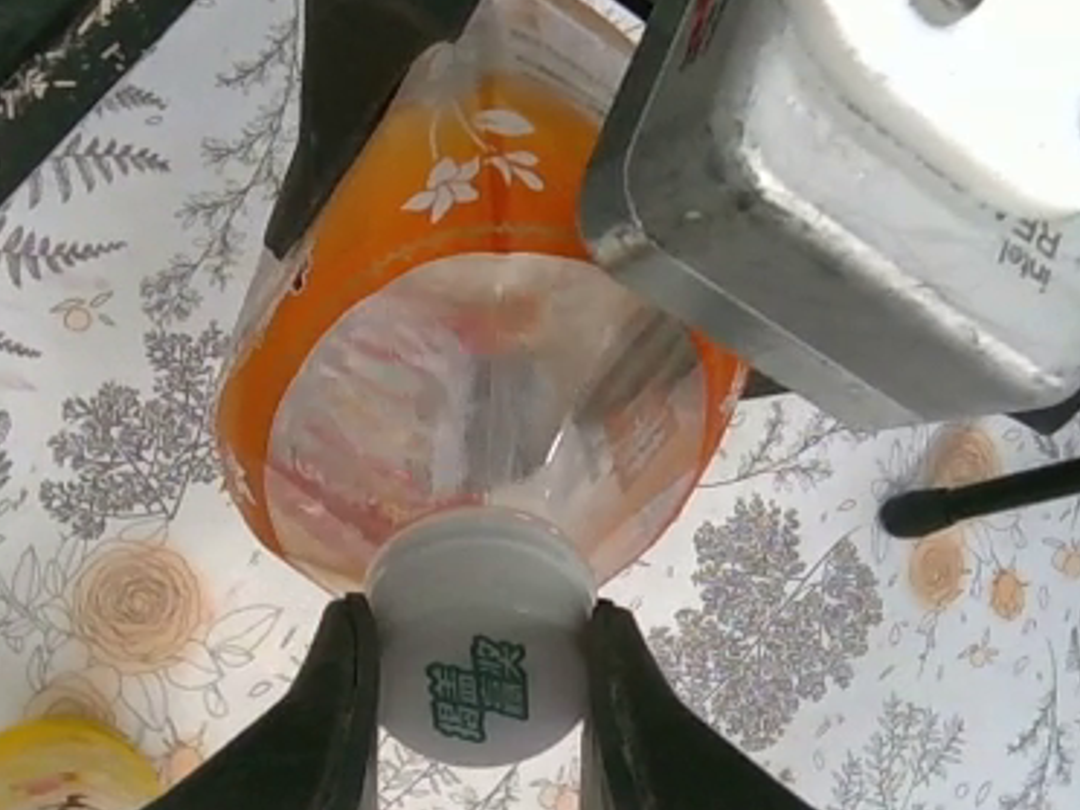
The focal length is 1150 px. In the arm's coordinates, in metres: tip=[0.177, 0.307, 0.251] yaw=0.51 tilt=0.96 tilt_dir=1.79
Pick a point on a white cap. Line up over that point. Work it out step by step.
White cap: at (483, 599)
Going straight down, the gripper lands at: (495, 629)
Offset right in the picture ≈ -0.005 m
Offset up in the picture ≈ 0.005 m
Picture right, in the arm's axes = (cos(yaw), sin(yaw)) = (cos(0.51), sin(0.51)) = (0.873, 0.488)
Picture up, in the arm's axes = (-sin(yaw), cos(yaw)) = (-0.488, 0.873)
Move = offset right × picture right + offset up × picture up = -0.005 × (0.873, 0.488) + 0.005 × (-0.488, 0.873) = (-0.007, 0.002) m
New position = tip + move = (0.177, 0.307) + (-0.007, 0.002) = (0.170, 0.309) m
Distance to move = √((-0.007)² + 0.002²) = 0.007 m
Lined up to begin with (within 0.02 m)? 0.007 < 0.02, so yes
